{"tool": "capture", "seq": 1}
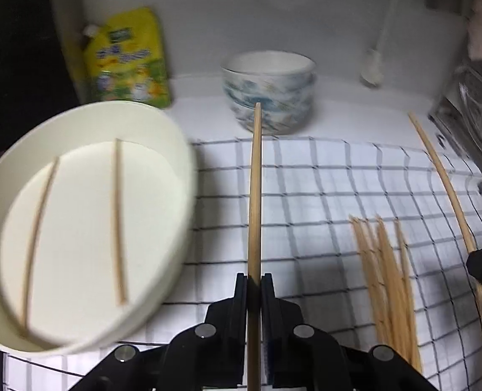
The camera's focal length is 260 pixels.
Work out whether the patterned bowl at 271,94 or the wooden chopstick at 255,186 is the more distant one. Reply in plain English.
The patterned bowl is deeper.

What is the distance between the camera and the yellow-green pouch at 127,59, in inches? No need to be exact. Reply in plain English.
Its depth is about 13 inches.

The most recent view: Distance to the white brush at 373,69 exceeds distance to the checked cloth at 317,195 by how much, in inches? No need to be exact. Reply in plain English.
Around 3 inches deeper.

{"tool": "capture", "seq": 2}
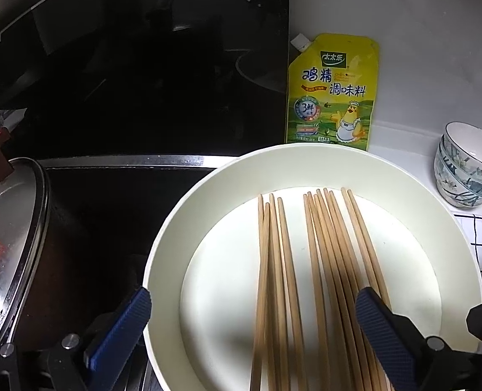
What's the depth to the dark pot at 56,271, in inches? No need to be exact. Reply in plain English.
Its depth is about 5 inches.

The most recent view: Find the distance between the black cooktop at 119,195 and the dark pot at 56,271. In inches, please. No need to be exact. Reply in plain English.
approx 8 inches

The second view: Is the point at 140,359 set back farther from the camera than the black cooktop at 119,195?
nope

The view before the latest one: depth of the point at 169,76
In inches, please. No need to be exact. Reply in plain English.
The depth is 15 inches.

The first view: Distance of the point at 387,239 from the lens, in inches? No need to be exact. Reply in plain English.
I'd estimate 10 inches.

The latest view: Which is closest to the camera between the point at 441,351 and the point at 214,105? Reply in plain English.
The point at 441,351, I think.

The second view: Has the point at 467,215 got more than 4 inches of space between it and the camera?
yep

